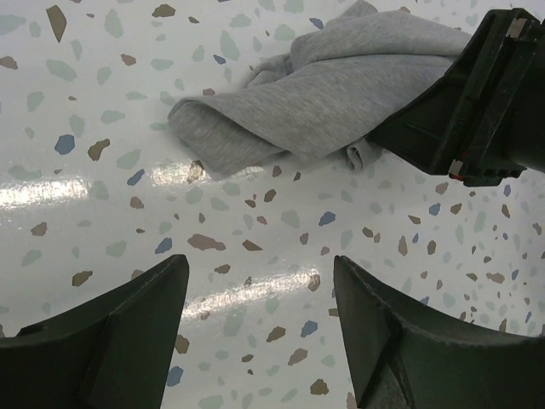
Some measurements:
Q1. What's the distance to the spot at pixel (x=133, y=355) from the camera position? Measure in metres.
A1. Depth: 0.091m.

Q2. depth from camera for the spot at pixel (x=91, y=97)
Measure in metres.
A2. Its depth is about 0.249m.

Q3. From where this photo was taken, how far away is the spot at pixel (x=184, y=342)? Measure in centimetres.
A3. Close to 26.5cm.

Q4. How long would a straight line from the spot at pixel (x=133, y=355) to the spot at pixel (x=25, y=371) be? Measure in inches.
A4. That's roughly 1.7in.

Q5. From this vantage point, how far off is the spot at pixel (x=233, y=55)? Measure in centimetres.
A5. I'd say 28.9cm.

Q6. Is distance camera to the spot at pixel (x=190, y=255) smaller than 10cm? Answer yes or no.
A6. No

